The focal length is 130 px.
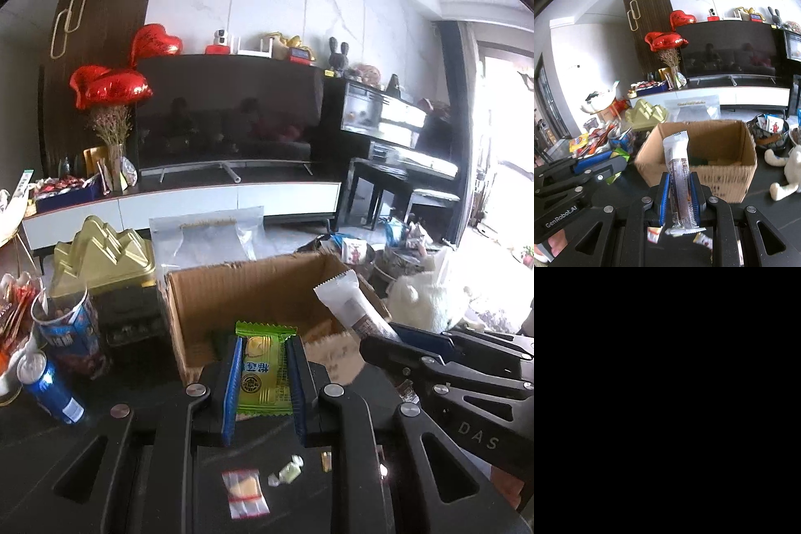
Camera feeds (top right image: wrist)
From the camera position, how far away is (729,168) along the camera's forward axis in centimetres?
17.5

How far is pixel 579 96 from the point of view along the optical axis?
72.03 inches

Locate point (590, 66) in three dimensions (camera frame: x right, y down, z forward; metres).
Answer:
(-1.555, -1.331, 1.913)

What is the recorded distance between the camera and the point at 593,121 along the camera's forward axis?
1906mm

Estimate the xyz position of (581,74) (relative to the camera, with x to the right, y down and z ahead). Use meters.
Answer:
(-1.625, -1.107, 1.773)

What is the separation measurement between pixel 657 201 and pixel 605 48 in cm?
316.0

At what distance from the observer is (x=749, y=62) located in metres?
1.081

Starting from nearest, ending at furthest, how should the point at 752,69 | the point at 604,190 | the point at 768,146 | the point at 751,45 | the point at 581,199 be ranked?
the point at 581,199 < the point at 768,146 < the point at 604,190 < the point at 751,45 < the point at 752,69

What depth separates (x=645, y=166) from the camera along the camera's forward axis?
0.789 feet

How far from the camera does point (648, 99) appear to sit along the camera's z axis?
1.498 m

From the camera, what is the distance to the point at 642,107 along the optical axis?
486 mm

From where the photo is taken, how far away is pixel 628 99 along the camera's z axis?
112.43 inches

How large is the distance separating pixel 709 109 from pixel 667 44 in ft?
3.524

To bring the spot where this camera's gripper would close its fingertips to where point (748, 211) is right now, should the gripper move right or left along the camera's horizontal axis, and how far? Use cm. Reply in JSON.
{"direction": "right", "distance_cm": 3.6}

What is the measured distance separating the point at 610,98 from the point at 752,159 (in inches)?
21.76

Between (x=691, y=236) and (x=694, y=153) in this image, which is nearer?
(x=691, y=236)

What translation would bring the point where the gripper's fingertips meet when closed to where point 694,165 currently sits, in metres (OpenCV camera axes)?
(0.065, 0.050, 0.232)

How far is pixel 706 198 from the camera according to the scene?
7.6 cm

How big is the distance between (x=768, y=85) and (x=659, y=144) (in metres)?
1.336

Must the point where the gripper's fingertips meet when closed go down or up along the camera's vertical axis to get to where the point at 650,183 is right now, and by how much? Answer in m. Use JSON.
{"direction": "down", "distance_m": 0.074}

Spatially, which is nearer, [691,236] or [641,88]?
[691,236]

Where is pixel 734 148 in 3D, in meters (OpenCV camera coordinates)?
(0.185, 0.041, 0.317)

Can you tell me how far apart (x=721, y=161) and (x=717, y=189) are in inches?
5.77

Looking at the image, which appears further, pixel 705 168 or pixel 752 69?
pixel 752 69

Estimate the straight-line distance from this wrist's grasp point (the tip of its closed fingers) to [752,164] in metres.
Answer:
0.149

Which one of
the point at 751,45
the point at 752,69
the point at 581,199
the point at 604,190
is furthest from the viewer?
the point at 752,69

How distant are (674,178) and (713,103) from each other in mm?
355
